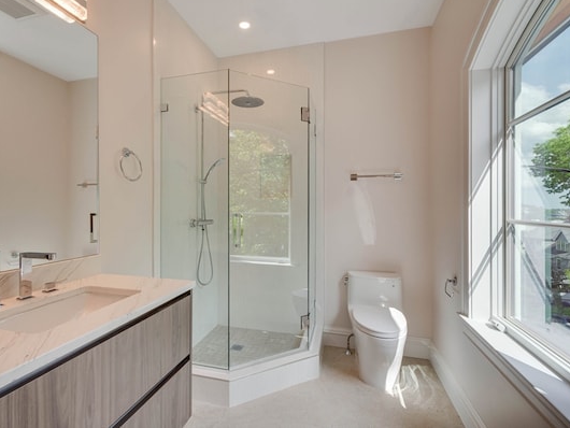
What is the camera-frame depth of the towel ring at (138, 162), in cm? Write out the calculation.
Edges: (130, 149), (130, 181)
Physical size parallel to the image plane ≈ 19.9 cm
Size in the image = 181 − 149 = 32 px
Focal length ≈ 300 px
Distance = focal length × physical size / size in the image = 300 × 19.9 / 32 = 186.6 cm
